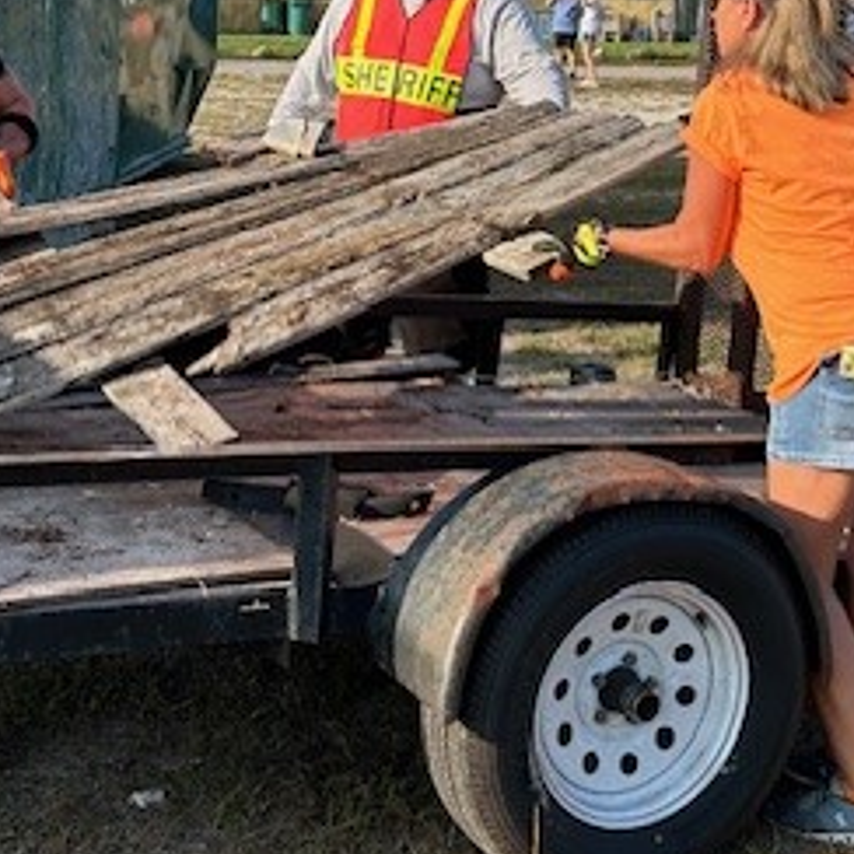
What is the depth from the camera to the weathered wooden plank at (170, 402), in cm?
352.0
